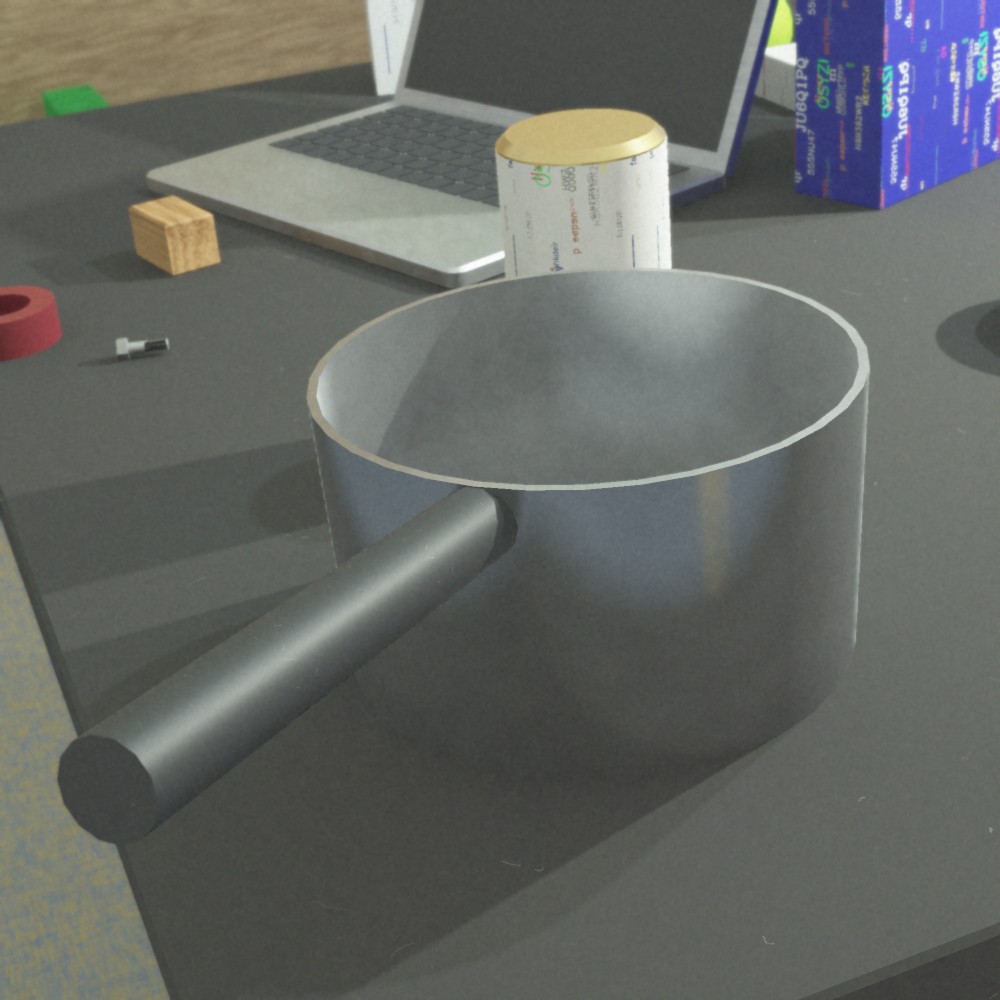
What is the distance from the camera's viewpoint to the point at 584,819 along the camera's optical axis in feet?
1.56

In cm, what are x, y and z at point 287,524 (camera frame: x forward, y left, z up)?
(65.0, 8.1, -0.9)

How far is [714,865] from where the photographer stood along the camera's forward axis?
1.492ft

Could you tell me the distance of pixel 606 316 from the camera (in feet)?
1.97

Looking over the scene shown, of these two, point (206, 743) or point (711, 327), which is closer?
point (206, 743)

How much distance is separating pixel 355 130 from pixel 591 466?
1.792ft

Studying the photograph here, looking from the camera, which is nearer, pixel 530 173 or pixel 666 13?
pixel 530 173

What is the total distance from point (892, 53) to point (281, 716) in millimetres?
656

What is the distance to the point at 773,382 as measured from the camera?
1.898ft

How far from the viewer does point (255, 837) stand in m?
0.48

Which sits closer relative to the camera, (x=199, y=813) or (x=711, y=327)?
(x=199, y=813)

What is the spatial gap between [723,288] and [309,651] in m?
0.27

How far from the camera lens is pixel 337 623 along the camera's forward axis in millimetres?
370

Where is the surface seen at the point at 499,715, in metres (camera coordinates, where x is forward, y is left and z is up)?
(0.489, 0.000, -0.062)

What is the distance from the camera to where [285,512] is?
659 mm

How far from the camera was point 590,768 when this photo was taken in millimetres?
491
